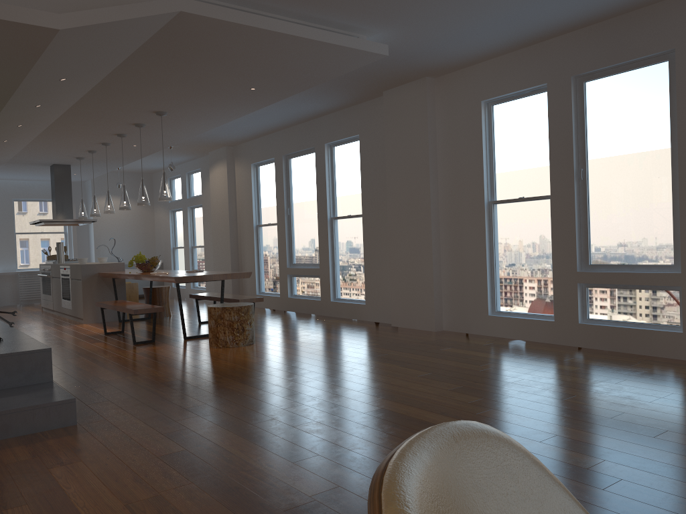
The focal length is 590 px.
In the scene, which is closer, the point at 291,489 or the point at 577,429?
the point at 291,489

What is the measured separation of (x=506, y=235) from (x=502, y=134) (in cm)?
100

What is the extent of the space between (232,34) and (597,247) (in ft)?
11.2

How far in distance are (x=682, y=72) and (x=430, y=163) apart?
2515 millimetres

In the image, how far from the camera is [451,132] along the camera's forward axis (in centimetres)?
619

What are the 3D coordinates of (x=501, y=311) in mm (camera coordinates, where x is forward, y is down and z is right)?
(5876, 540, 1567)

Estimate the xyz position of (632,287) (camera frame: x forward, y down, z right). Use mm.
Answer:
(4805, 247, 2344)

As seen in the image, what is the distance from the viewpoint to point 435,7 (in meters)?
4.42

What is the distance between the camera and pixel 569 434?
9.49ft

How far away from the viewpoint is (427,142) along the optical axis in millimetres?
6303

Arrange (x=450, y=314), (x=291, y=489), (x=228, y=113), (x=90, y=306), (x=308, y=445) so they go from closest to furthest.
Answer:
(x=291, y=489) < (x=308, y=445) < (x=450, y=314) < (x=228, y=113) < (x=90, y=306)

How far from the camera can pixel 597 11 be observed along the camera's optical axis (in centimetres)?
463

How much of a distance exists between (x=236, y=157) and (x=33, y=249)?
17.7 ft

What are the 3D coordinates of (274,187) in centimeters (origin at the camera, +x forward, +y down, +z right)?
(930, -110, -108)

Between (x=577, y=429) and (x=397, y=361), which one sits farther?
(x=397, y=361)

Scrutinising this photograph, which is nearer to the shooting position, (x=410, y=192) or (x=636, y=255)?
(x=636, y=255)

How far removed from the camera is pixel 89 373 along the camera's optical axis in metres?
4.80

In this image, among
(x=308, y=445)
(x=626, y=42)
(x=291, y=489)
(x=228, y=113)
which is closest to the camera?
(x=291, y=489)

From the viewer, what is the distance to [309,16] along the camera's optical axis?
4504 millimetres

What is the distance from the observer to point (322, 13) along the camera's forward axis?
175 inches

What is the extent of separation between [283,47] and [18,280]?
32.4 feet

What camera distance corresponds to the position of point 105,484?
248 centimetres

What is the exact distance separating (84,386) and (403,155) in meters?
3.99
